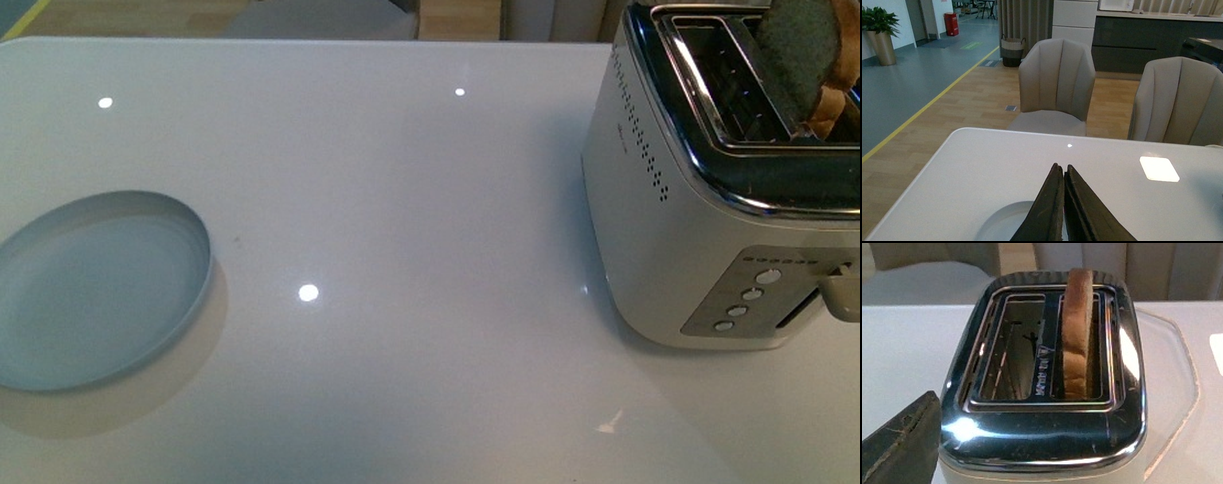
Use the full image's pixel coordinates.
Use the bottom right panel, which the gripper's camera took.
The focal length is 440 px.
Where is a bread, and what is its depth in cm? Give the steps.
Position in the image: (1081, 331)
Edges: (1062, 331), (1090, 334)
Size in the image = √((1090 − 1062)² + (334 − 331)²) = 28 px
Actual size ≈ 2.2 cm
Distance = focal length × actual size ÷ size in the image = 440 × 2.2 ÷ 28 = 34.6 cm
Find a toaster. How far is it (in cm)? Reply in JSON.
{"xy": [1046, 451], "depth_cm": 27.6}
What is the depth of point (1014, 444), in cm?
28.0
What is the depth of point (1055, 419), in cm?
29.5
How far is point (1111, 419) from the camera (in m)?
0.295
